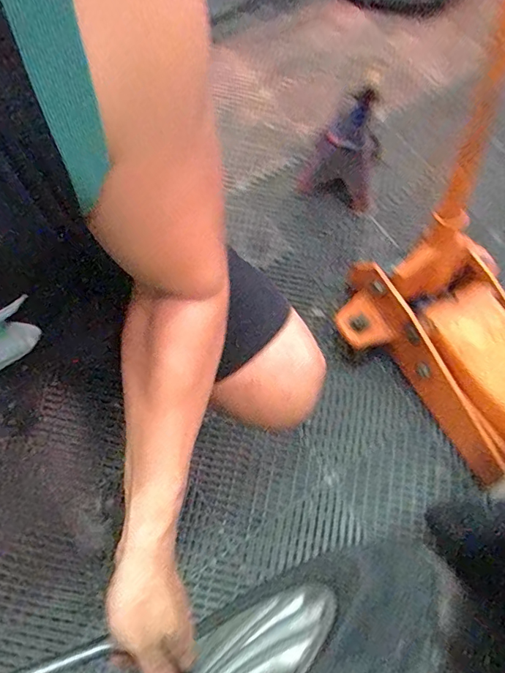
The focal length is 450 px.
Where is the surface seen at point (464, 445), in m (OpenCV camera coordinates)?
(0.371, 0.190, 0.791)

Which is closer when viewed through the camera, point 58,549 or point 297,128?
point 58,549

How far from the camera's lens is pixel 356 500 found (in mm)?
777

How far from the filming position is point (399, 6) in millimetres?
1490

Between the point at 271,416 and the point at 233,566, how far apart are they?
1.248 ft

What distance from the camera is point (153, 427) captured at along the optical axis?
1.281 feet

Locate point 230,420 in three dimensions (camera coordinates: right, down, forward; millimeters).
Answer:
(-38, 149, 802)

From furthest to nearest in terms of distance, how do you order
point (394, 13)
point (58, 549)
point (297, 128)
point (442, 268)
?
point (394, 13), point (297, 128), point (442, 268), point (58, 549)

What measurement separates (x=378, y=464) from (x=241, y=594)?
31.2 centimetres

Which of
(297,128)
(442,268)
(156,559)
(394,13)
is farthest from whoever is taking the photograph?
(394,13)

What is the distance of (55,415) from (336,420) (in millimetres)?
495

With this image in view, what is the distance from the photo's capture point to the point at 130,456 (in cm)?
40.9

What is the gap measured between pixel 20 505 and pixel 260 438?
40.8 centimetres

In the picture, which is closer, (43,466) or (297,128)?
(43,466)

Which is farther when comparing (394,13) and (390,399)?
(394,13)

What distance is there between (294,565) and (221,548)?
120 millimetres

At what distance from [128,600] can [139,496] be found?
0.263ft

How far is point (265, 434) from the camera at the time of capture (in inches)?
31.68

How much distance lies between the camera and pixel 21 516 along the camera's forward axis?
2.404 ft

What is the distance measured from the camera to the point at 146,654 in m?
0.371

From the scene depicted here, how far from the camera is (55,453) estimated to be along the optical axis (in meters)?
0.773

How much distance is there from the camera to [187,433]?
39.7 cm

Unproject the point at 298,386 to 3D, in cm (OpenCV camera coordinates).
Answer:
(4.8, 5.3, 47.4)
